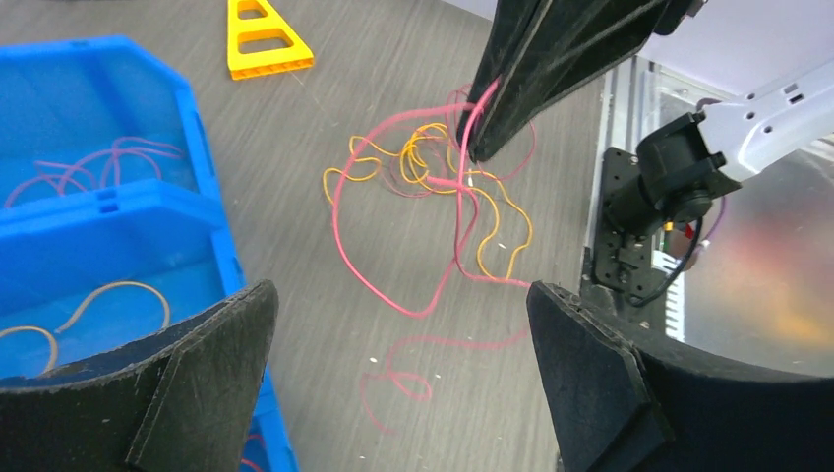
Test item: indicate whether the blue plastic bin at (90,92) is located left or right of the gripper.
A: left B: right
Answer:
A
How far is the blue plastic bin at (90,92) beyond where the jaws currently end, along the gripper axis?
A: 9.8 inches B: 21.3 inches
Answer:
A
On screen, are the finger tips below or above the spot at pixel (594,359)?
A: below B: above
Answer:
B
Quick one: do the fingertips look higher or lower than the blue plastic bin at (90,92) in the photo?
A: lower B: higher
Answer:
A
